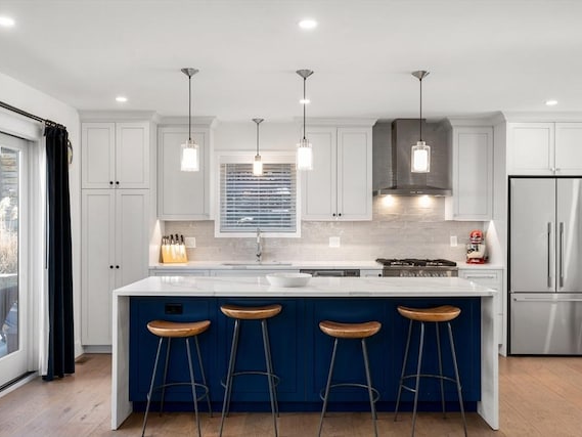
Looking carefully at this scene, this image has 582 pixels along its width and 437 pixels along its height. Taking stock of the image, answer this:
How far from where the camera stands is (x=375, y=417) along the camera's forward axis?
334cm

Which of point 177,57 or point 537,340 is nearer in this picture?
point 177,57

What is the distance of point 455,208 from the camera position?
18.3 feet

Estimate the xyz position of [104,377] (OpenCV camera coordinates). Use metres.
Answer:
(-1.62, 1.38, 4.55)

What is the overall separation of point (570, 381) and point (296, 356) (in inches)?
101

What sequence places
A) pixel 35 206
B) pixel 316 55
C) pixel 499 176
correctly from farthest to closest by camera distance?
pixel 499 176, pixel 35 206, pixel 316 55

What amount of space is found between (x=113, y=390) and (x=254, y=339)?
975 millimetres

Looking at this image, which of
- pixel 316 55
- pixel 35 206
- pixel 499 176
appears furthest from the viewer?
pixel 499 176

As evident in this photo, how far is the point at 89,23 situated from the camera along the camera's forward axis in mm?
2935

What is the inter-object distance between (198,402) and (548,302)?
12.0ft

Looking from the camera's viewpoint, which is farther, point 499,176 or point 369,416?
point 499,176

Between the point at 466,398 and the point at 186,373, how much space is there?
76.9 inches

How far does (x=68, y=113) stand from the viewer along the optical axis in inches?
199

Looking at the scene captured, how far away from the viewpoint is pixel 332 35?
10.1ft

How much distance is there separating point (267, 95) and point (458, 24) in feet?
6.80

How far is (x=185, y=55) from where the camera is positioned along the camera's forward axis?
3.50 m

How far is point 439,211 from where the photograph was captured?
19.5 ft

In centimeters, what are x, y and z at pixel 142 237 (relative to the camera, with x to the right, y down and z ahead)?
(-151, 20, 530)

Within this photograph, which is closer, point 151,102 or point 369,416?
point 369,416

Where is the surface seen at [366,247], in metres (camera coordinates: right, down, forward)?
(0.88, 0.33, 5.95)

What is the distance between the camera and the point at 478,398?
356cm

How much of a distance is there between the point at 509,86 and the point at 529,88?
0.66 ft

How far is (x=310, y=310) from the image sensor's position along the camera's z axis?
3586mm
